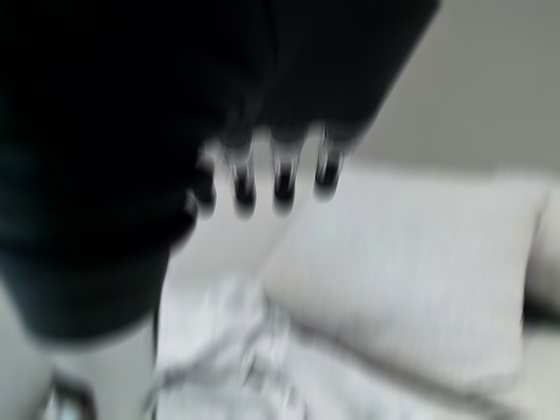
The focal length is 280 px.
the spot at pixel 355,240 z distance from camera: 0.465 m
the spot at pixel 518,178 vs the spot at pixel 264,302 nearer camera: The spot at pixel 264,302
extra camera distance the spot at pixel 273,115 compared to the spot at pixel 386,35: 0.021 m
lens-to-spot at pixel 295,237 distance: 0.537 m
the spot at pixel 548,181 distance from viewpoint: 0.503 m
